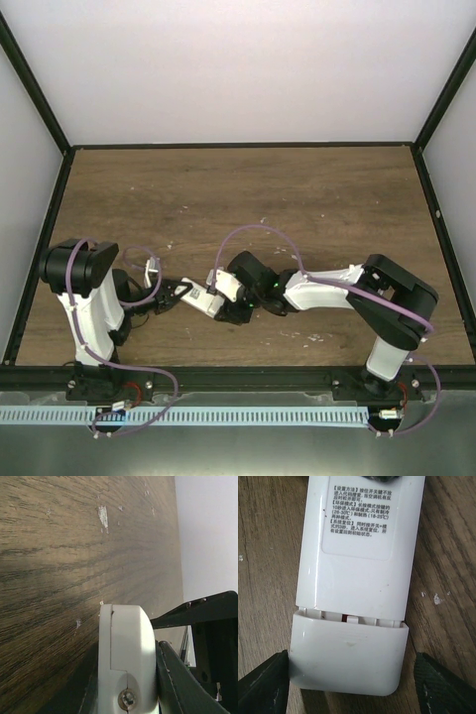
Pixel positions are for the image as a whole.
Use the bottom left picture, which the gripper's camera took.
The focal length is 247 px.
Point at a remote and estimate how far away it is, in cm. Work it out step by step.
Pixel: (125, 647)
Edge pixels: (98, 659), (156, 659)
Size in pixels = 156 - 98 = 58 px
True size ≈ 1.8 cm
Depth = focal length × true size / size in pixels = 247 × 1.8 / 58 = 7.7 cm
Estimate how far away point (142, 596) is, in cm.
26.0
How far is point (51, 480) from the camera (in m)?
0.112
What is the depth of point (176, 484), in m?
0.782
